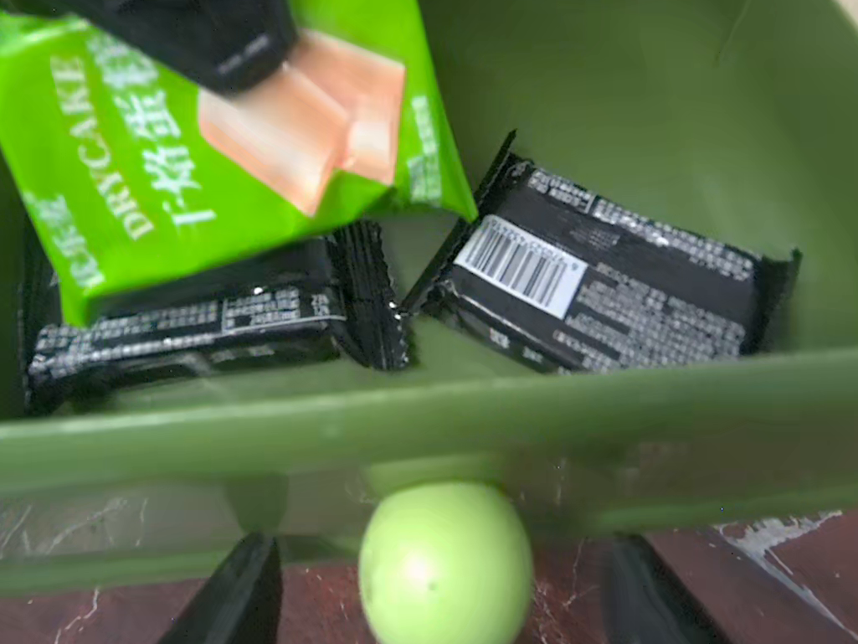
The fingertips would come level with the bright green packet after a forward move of 2 cm.
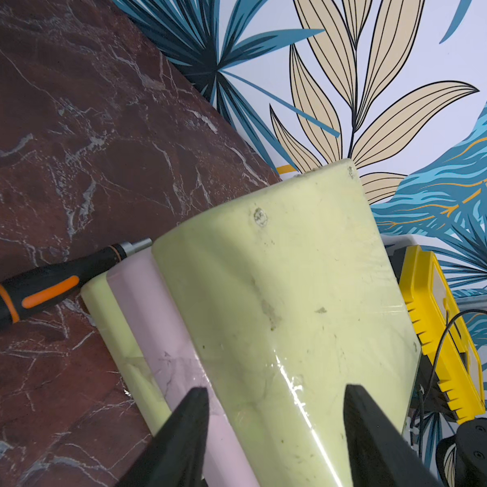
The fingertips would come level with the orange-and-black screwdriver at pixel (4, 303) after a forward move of 10 cm.
